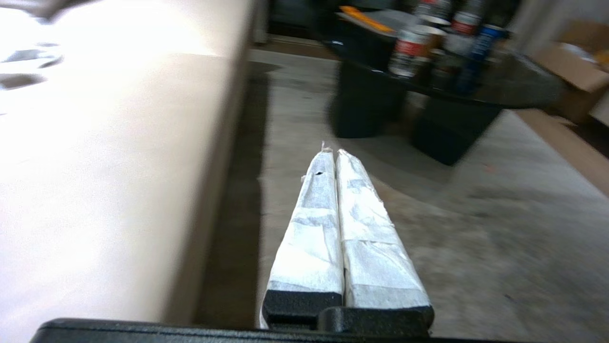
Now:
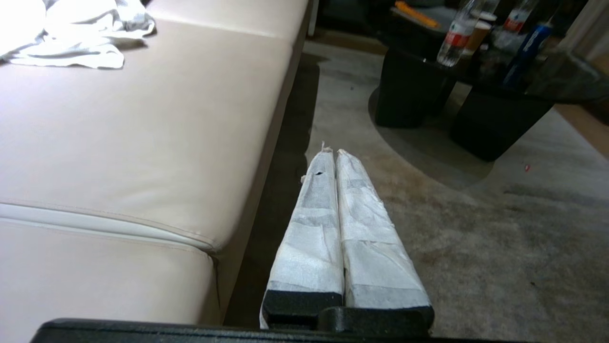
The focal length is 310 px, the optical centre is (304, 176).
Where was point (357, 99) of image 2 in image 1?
[313, 109]
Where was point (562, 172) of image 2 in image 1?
[519, 169]
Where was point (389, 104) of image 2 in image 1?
[346, 115]
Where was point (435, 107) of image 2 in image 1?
[393, 112]
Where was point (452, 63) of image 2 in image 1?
[405, 71]
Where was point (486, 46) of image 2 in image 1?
[437, 50]
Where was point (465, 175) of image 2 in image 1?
[429, 183]
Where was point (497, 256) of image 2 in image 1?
[470, 271]
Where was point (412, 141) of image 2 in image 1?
[373, 151]
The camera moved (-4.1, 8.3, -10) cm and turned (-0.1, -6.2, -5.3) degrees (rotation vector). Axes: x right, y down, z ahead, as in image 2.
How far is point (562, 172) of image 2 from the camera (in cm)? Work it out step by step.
Same point in image 1: (519, 169)
Lens distortion: small
With the camera's turn undone = (519, 169) rotated by (0.1, 6.2, 5.3) degrees = (573, 191)
Disparity in y = 191 − 172 = 19 px
Pixels from centre = 191 − 176 = 15 px
Depth = (focal length × move down − pixels from centre × move ahead) ÷ disparity = (310 × 8.3 − 15 × (-10)) ÷ 19 = (2573 − (-150)) ÷ 19 = 2723 ÷ 19 = 143.3 cm
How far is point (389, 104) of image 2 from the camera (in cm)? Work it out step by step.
Same point in image 1: (346, 115)
Lens distortion: small
With the camera's turn undone = (346, 115) rotated by (0.1, 6.2, 5.3) degrees = (386, 119)
Disparity in y = 119 − 104 = 15 px
Pixels from centre = 119 − 176 = -57 px
Depth = (focal length × move down − pixels from centre × move ahead) ÷ disparity = (310 × 8.3 − (-57) × (-10)) ÷ 15 = (2573 − 570) ÷ 15 = 2003 ÷ 15 = 133.5 cm
